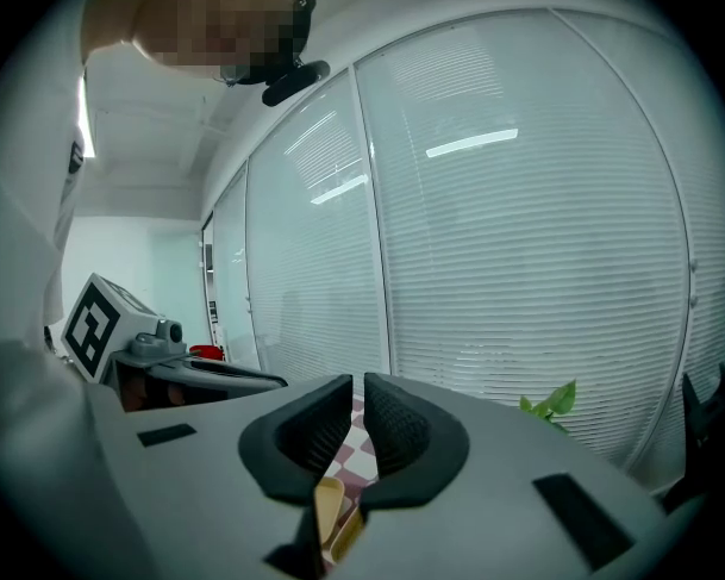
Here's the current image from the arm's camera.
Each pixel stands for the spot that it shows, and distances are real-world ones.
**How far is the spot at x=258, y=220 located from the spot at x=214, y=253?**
115.7 centimeters

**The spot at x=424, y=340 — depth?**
56.0 centimeters

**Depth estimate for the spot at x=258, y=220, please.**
104.7 centimeters

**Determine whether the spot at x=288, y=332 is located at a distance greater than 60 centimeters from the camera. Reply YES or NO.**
YES

